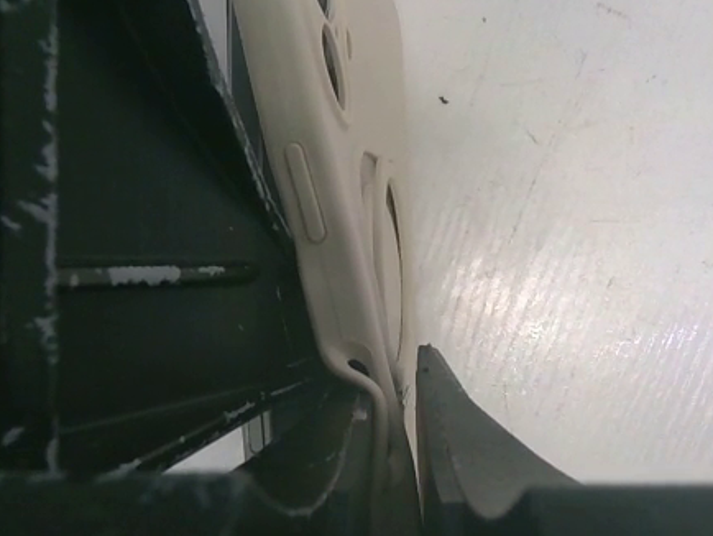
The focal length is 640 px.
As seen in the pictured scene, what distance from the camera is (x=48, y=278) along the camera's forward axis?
65 millimetres

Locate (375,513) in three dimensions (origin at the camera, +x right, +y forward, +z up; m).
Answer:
(0.004, 0.117, -0.045)

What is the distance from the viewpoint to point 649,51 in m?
0.182

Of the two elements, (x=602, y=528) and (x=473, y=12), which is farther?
(x=473, y=12)

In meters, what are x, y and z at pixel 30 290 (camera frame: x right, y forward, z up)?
(-0.031, 0.063, -0.002)

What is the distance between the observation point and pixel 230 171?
112 millimetres

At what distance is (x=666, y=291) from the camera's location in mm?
186

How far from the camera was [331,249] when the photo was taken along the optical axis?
0.412ft

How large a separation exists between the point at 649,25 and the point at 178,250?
156mm

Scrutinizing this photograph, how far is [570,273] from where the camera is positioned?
186 mm

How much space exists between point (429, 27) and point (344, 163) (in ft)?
0.252

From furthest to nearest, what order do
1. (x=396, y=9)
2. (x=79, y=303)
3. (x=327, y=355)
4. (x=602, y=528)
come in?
1. (x=396, y=9)
2. (x=327, y=355)
3. (x=79, y=303)
4. (x=602, y=528)

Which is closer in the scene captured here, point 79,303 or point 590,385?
point 79,303

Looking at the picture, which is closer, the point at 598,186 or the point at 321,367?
the point at 321,367

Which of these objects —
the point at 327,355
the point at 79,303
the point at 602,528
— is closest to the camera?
the point at 602,528

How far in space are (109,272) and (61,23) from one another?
3.0 centimetres

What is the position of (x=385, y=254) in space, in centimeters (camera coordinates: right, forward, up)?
(0.7, 14.2, 0.3)

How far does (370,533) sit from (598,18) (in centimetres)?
15.4

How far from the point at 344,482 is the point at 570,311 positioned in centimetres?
12.9

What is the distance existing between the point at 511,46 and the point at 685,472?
13.9cm

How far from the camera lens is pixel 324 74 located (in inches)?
5.04

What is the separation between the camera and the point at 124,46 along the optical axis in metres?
0.088

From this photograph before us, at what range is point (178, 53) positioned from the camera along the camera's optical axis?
0.306 ft
